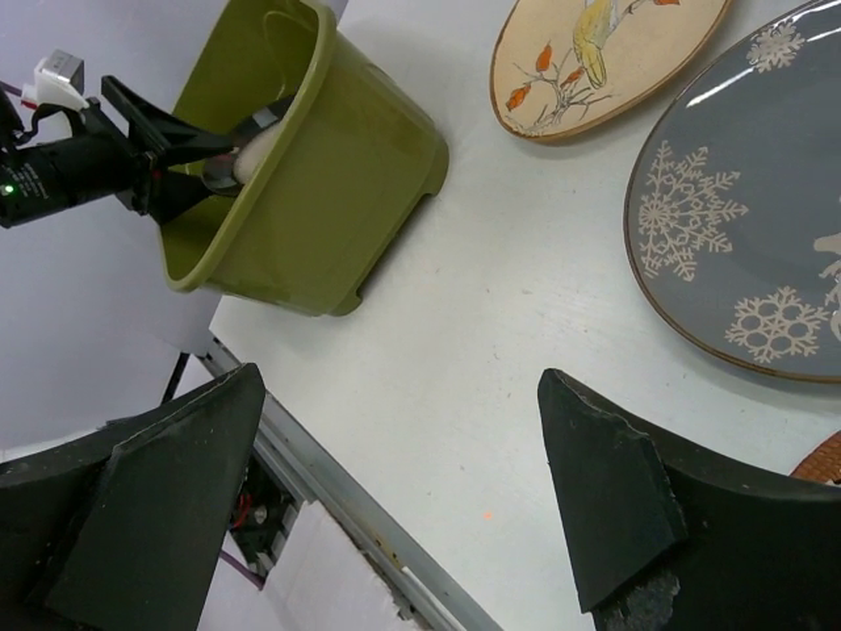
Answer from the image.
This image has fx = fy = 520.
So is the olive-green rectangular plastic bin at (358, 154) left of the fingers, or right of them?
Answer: Confirmed: left.
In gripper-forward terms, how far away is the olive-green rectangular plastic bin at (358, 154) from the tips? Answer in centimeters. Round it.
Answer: 28 centimeters.
